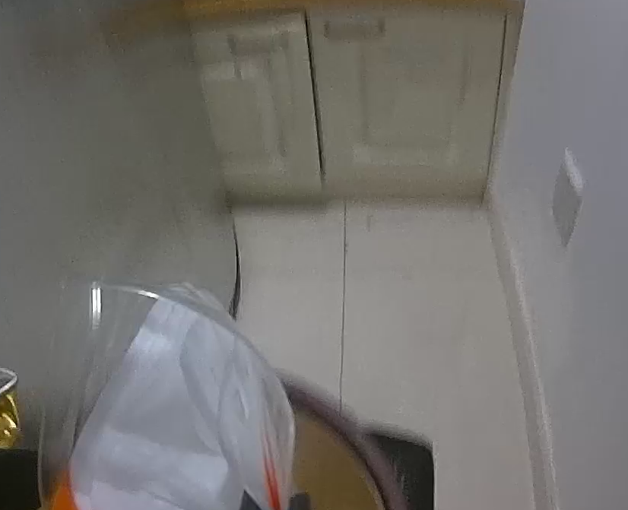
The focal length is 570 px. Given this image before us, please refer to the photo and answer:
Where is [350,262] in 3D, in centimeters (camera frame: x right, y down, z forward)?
(7.1, 1.4, 111.7)

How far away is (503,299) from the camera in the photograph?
40.29 inches

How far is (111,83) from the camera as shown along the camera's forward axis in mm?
602

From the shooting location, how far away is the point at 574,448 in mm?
655

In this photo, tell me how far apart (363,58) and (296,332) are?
51.0 cm

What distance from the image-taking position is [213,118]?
106.0cm

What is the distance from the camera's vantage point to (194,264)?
2.813 feet

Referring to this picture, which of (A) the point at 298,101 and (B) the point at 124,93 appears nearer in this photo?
(B) the point at 124,93

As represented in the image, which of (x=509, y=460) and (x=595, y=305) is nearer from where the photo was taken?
(x=595, y=305)

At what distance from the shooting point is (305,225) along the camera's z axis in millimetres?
1199

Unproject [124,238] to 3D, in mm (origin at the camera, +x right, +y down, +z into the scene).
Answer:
(-215, -24, 622)

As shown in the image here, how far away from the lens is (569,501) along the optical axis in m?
0.646

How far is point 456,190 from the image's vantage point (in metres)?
1.184

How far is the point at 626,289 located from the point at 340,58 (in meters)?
0.642

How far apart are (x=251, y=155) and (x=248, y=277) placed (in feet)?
0.807

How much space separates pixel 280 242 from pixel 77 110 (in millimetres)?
676

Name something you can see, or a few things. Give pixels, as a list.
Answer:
- clear bag (185,424)

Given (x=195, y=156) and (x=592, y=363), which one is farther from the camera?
(x=195, y=156)
